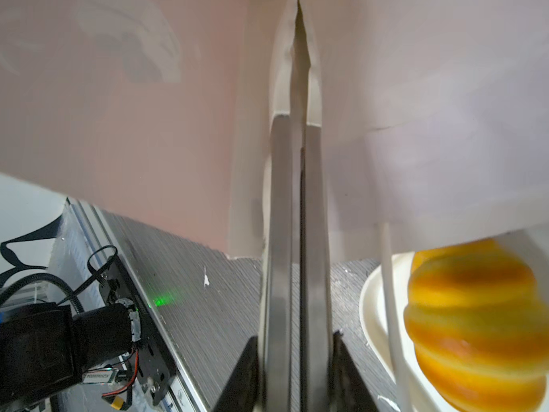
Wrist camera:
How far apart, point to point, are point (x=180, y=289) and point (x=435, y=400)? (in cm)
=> 27.7
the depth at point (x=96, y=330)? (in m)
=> 0.340
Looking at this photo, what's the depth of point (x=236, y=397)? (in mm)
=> 69
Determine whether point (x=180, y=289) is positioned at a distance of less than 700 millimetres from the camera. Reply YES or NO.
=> YES
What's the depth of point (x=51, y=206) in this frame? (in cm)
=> 55.7
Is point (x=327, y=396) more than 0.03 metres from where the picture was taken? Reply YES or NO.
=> YES
